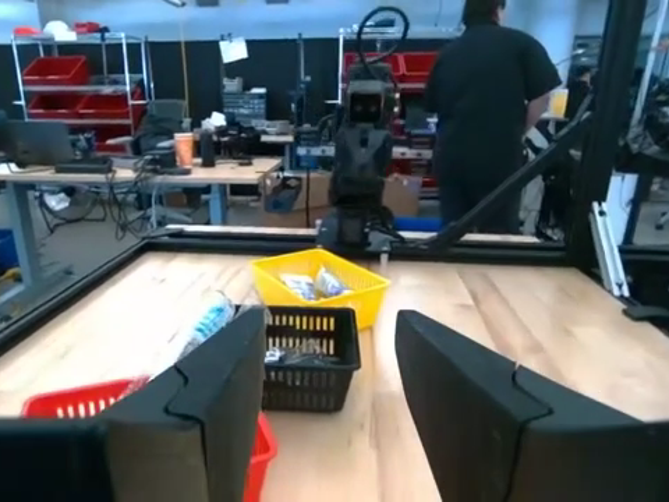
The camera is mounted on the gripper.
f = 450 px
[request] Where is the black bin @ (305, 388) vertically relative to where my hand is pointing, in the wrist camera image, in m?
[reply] down 0.168 metres
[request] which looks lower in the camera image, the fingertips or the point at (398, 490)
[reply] the point at (398, 490)
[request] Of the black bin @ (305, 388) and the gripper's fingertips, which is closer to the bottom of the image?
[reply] the black bin @ (305, 388)
